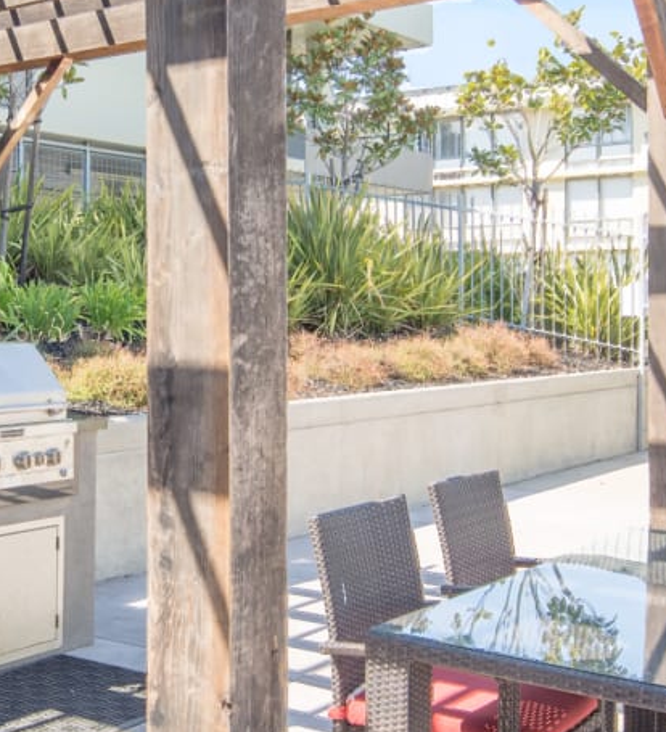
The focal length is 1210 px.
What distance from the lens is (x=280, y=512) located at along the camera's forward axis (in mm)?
2097

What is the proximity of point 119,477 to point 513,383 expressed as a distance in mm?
4327

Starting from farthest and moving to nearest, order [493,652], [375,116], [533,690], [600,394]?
[375,116] → [600,394] → [533,690] → [493,652]

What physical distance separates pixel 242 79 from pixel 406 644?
1261 mm

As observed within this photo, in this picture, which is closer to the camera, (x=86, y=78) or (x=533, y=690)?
(x=533, y=690)

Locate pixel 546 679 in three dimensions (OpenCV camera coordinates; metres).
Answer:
(0.43, 0.64, 2.44)

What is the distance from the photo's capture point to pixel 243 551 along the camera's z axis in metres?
2.02

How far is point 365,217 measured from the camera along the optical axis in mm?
9929

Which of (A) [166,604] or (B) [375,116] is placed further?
(B) [375,116]

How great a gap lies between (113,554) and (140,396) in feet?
3.47

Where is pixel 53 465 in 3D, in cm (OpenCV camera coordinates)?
(-108, 39, 468)

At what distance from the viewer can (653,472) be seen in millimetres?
4199

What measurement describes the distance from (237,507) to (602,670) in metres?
0.90

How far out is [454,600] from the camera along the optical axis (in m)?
3.00

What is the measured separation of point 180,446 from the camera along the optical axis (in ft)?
6.78

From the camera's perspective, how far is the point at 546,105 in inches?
567

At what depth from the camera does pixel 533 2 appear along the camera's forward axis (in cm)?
466

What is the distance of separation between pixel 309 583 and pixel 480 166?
33.6ft

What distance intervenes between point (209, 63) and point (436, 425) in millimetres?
6946

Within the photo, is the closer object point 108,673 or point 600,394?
point 108,673

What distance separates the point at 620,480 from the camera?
9675 mm

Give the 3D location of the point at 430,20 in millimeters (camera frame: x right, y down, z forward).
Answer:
(1442, -5119, 18136)

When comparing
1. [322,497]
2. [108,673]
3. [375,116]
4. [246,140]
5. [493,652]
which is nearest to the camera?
[246,140]
